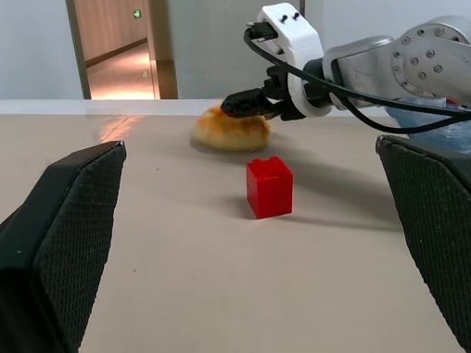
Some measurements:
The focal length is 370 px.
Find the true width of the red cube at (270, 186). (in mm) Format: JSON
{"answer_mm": 37}
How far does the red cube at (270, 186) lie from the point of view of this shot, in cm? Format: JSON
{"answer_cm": 28.9}
